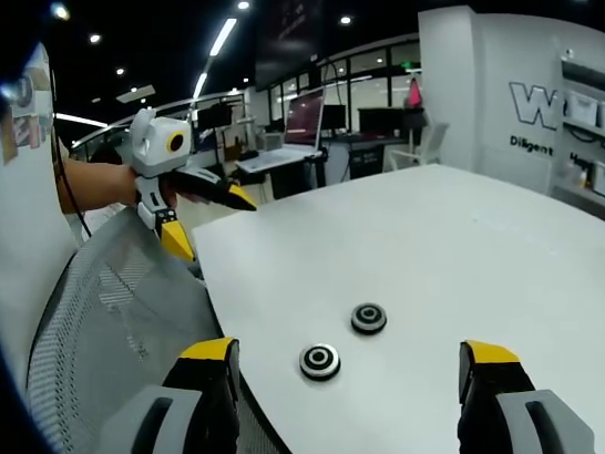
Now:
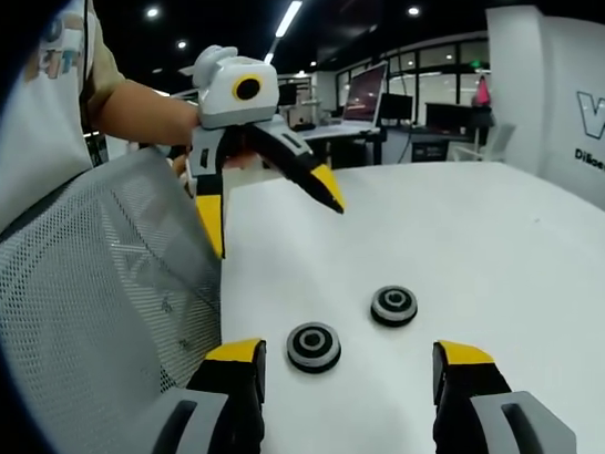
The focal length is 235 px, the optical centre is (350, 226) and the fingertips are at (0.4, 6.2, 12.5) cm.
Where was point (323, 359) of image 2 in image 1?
[329, 369]
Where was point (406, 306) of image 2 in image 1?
[378, 317]
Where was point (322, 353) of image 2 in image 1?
[328, 365]
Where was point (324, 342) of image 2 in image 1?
[327, 357]
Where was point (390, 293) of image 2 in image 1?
[364, 310]
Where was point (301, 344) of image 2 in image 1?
[311, 361]
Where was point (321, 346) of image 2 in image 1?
[326, 360]
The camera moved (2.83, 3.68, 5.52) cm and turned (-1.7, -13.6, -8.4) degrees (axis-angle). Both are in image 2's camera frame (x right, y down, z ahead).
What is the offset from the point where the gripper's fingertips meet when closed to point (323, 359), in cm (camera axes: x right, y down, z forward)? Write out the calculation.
Match in image 1: (329, 369)
Lens distortion: too large to triangulate
Depth ~ 15.2 cm
Right of the camera ~ -2.0 cm
Down from the camera ~ 9.8 cm
Offset = (right, down, depth) - fingertips = (-2.0, 9.8, 15.2) - (0.4, 6.2, 12.5) = (-2.4, 3.6, 2.7) cm
Between the fingers? no
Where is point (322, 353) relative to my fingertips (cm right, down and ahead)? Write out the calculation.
Match in image 1: (328, 365)
Lens distortion: too large to triangulate
Depth ~ 15.5 cm
Right of the camera ~ -2.0 cm
Down from the camera ~ 9.5 cm
Offset = (right, down, depth) - fingertips = (-2.0, 9.5, 15.5) - (0.4, 6.2, 12.5) = (-2.4, 3.3, 3.0) cm
Between the fingers? no
